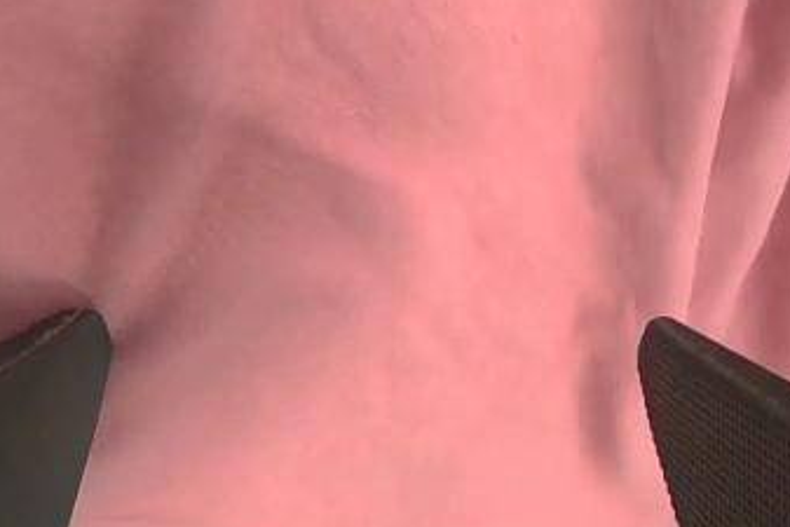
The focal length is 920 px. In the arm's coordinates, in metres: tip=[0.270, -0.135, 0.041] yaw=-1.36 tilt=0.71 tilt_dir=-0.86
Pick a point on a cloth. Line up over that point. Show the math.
Cloth: at (383, 24)
Spot straight below the gripper: (290, 267)
Gap right in the picture ≈ 0.022 m
Gap up in the picture ≈ 0.040 m
Picture right, in the arm's axes = (cos(yaw), sin(yaw)) = (cos(-1.36), sin(-1.36)) = (0.209, -0.978)
Picture up, in the arm's axes = (-sin(yaw), cos(yaw)) = (0.978, 0.209)
Move = gap right × picture right + gap up × picture up = 0.022 × (0.209, -0.978) + 0.040 × (0.978, 0.209) = (0.044, -0.013) m
Target = tip + move = (0.270, -0.135) + (0.044, -0.013) = (0.314, -0.148) m
Length of the move = √(0.044² + (-0.013)²) = 0.046 m
Already lined up (within 0.02 m)? 0.046 ≥ 0.02, so no
